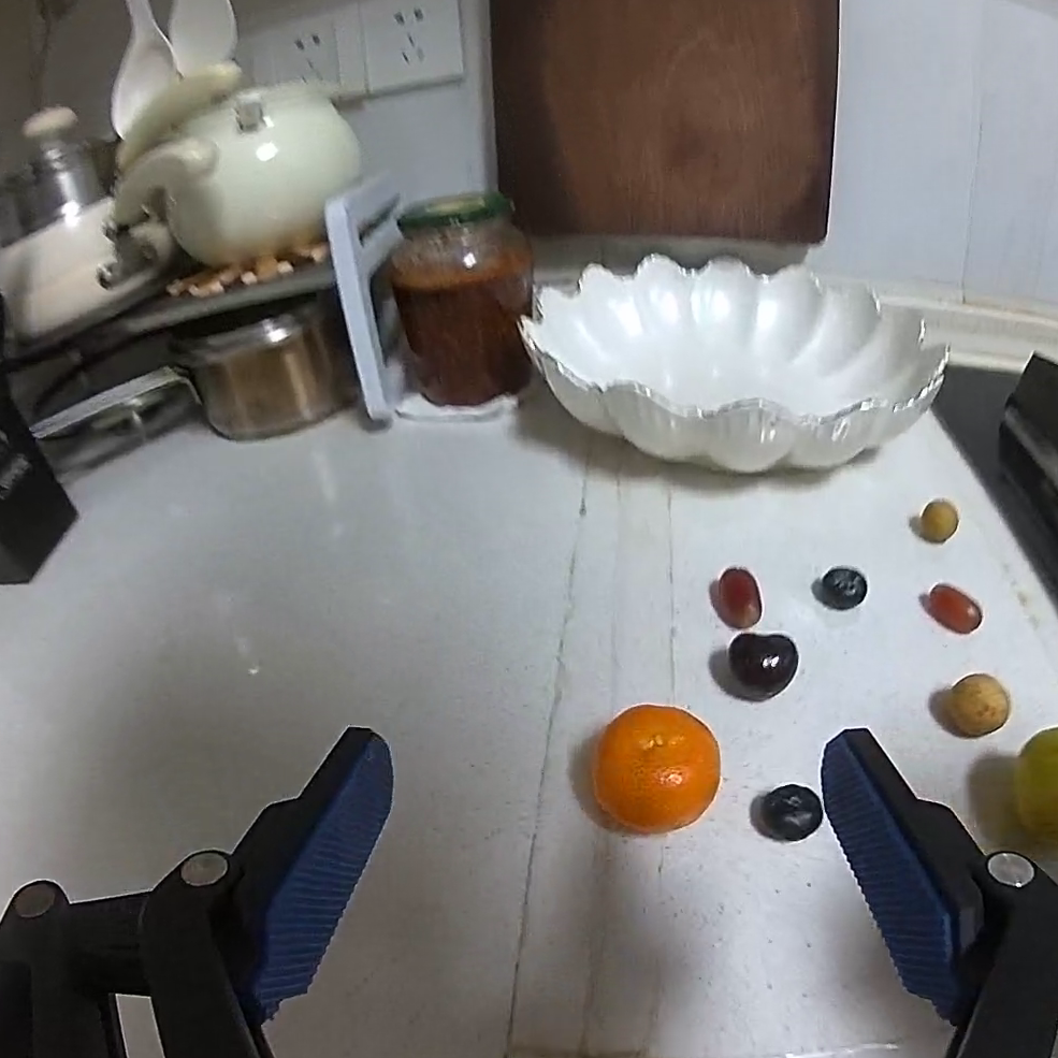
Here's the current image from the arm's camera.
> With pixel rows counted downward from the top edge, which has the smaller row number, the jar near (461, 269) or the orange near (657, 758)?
the jar
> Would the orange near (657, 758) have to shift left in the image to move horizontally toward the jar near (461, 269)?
yes
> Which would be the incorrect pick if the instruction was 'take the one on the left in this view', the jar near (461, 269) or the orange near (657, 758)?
the orange
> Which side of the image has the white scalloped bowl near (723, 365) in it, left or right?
right
